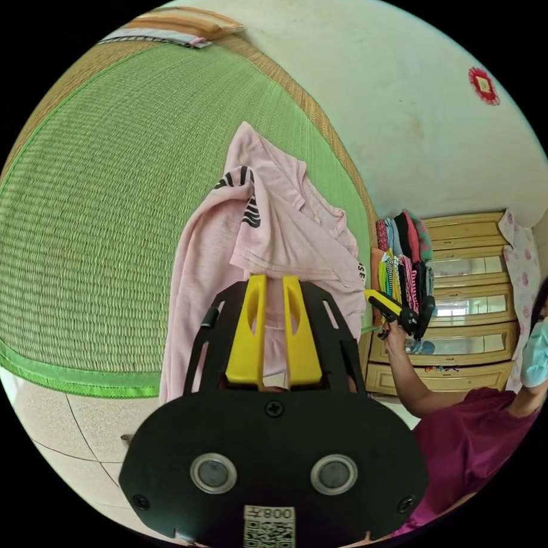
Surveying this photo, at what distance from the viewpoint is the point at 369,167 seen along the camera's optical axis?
1.22 m

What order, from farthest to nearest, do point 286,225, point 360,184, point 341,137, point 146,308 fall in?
point 360,184 → point 341,137 → point 286,225 → point 146,308

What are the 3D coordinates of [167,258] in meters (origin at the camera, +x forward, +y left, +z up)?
(0.184, 0.132, 0.020)

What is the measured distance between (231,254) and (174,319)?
0.368 feet

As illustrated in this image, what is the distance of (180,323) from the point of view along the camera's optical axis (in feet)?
0.53

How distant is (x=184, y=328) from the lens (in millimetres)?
163

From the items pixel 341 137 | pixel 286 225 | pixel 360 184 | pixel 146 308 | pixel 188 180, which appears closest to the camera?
pixel 146 308

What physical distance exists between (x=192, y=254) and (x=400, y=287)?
4.155 feet

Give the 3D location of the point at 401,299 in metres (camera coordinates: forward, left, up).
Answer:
(0.953, -0.877, -0.164)

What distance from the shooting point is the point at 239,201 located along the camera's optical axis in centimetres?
25.9

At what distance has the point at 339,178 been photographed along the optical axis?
781 millimetres

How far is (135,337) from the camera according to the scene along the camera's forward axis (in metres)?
0.14

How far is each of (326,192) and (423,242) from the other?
148.5 cm

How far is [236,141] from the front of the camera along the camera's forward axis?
264 mm

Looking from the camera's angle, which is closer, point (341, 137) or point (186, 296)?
point (186, 296)

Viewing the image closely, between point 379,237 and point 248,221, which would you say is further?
point 379,237

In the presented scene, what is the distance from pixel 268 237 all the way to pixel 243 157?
0.19 m

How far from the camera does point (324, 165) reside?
63.3cm

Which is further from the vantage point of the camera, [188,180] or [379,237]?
[379,237]

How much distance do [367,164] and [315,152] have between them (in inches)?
40.73

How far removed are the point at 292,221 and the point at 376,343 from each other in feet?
7.63

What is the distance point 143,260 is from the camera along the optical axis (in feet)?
0.53

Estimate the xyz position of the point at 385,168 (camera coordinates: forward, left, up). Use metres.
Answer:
(1.189, -1.031, 0.994)
